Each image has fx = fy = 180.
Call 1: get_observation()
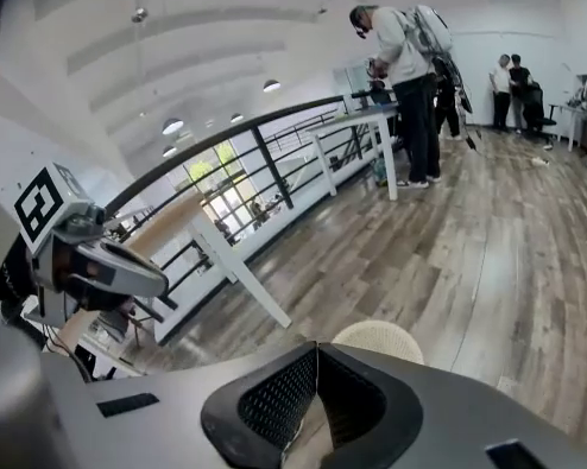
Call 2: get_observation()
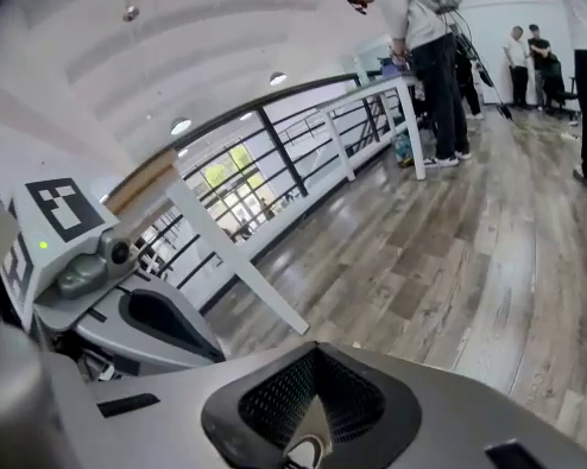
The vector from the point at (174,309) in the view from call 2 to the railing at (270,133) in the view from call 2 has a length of 1.47 meters.
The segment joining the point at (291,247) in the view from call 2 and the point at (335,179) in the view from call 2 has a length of 0.85 meters.
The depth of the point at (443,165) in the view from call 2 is 1.10 meters.
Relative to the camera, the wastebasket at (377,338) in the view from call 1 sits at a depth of 0.45 meters.
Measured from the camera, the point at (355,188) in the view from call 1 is 1.87 meters away.
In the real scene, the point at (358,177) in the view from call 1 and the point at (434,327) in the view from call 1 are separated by 1.92 meters, point to point.
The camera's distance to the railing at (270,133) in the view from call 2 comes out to 1.33 meters.
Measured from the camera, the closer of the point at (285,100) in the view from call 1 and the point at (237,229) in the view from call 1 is the point at (237,229) in the view from call 1.
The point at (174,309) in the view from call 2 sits 0.14 meters from the camera.
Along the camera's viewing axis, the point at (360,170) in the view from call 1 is 2.20 meters out.
